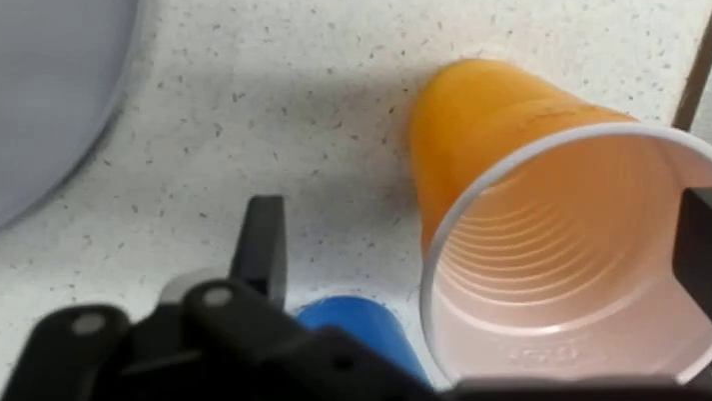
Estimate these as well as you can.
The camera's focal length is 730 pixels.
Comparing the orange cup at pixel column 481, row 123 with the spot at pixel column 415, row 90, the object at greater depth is the spot at pixel column 415, row 90.
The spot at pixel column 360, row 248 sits 12.6 inches from the camera.
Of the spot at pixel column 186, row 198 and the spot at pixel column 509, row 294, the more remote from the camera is the spot at pixel column 186, row 198.
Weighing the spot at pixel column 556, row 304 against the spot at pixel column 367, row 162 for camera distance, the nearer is the spot at pixel column 556, row 304.
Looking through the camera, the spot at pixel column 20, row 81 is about 10.5 inches away.
